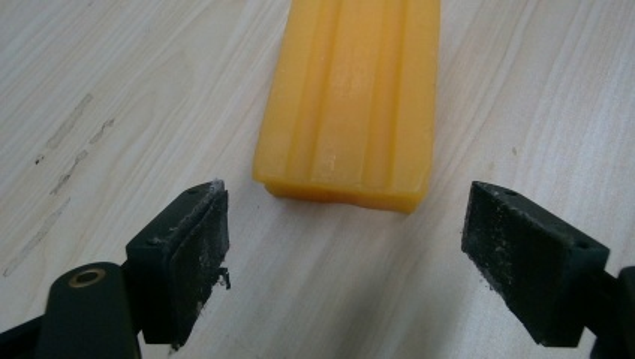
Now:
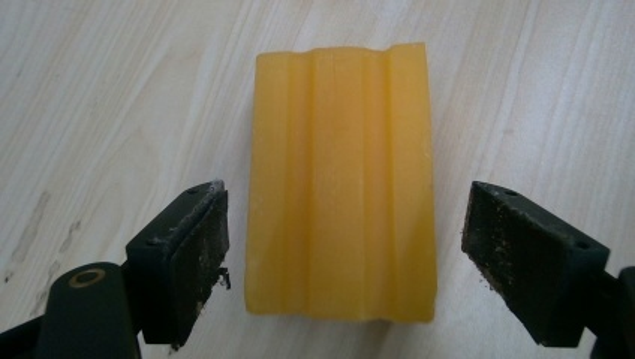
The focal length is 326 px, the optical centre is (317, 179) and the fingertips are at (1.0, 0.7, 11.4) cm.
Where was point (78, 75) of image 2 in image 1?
[139, 7]
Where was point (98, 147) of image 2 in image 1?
[143, 62]
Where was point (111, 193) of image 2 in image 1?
[147, 99]
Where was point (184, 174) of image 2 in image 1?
[214, 89]
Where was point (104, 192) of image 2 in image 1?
[140, 97]
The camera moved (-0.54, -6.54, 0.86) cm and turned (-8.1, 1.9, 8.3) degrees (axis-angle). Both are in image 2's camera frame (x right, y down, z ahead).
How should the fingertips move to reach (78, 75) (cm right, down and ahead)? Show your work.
In image 1: (139, 7)
Lens distortion: small
Without the rotation = (139, 7) rotated by (8.1, -1.9, -8.3) degrees = (79, -29)
Shift in y = -29 − 75 = -104 px
Pixels from centre = -29 − 179 = -208 px
Depth = (focal length × move down − pixels from centre × move ahead) ÷ shift = (326 × (-6.54) − (-208) × 0.86) ÷ (-104) = (-2132.04 − (-178.88)) ÷ (-104) = -1953.16 ÷ (-104) = 18.8 cm
Right of the camera ≈ -13.9 cm
Down from the camera ≈ -6.1 cm
From the fingertips = (right, down, depth) − fingertips = (-13.9, -6.1, 18.8) − (1.0, 0.7, 11.4) = (-14.9, -6.8, 7.4) cm
Between the fingers? no
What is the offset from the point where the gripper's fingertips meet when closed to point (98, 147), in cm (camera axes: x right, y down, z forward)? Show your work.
In image 1: (143, 62)
Lens distortion: small
Without the rotation = (143, 62) rotated by (8.1, -1.9, -8.3) degrees = (98, 34)
Shift in y = 34 − 147 = -113 px
Pixels from centre = 34 − 179 = -145 px
Depth = (focal length × move down − pixels from centre × move ahead) ÷ shift = (326 × (-6.54) − (-145) × 0.86) ÷ (-113) = (-2132.04 − (-124.7)) ÷ (-113) = -2007.34 ÷ (-113) = 17.8 cm
Right of the camera = (x − centre x) × depth ÷ focal length = (98 − 317) × 17.8 ÷ 326 = -12.0 cm
Down from the camera = (y − centre y) × depth ÷ focal length = (147 − 179) × 17.8 ÷ 326 = -1.7 cm
From the fingertips = (right, down, depth) − fingertips = (-12.0, -1.7, 17.8) − (1.0, 0.7, 11.4) = (-13.0, -2.4, 6.4) cm
Between the fingers? no
